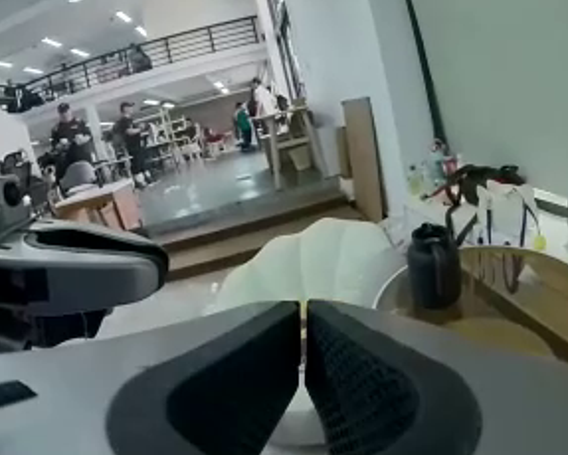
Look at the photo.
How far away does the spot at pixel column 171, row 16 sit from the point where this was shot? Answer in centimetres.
479 centimetres
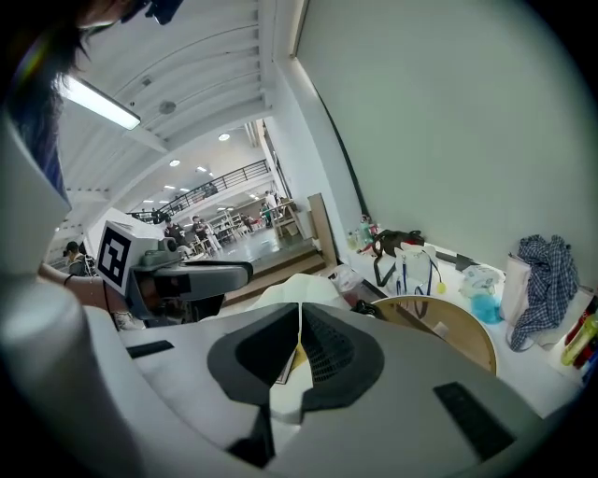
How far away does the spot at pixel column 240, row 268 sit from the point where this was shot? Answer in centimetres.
14 centimetres
